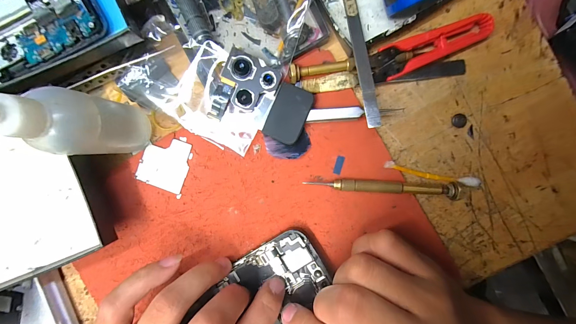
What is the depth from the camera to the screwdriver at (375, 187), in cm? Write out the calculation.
Edge pixels: (304, 182), (465, 195)
True span parallel to the image plane ≈ 11.9 cm
Span in pixels = √((465 − 304)² + (195 − 182)²) = 162 px
Focal length ≈ 240 px
Depth = focal length × true span / span in pixels = 240 × 11.9 / 162 = 17.6 cm
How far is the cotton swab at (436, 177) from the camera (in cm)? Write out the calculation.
Edge pixels: (383, 165), (481, 183)
True span parallel to the image plane ≈ 7.4 cm
Span in pixels = √((481 − 383)² + (183 − 165)²) = 100 px
Depth = focal length × true span / span in pixels = 240 × 7.4 / 100 = 17.8 cm
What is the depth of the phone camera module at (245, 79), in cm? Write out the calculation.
Edge pixels: (251, 54), (219, 120)
True span parallel to the image plane ≈ 5.1 cm
Span in pixels = √((251 − 219)² + (120 − 54)²) = 73 px
Depth = focal length × true span / span in pixels = 240 × 5.1 / 73 = 16.8 cm
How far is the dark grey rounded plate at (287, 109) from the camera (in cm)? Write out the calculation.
Edge pixels: (299, 88), (277, 141)
True span parallel to the image plane ≈ 4.1 cm
Span in pixels = √((299 − 277)² + (141 − 88)²) = 57 px
Depth = focal length × true span / span in pixels = 240 × 4.1 / 57 = 17.3 cm
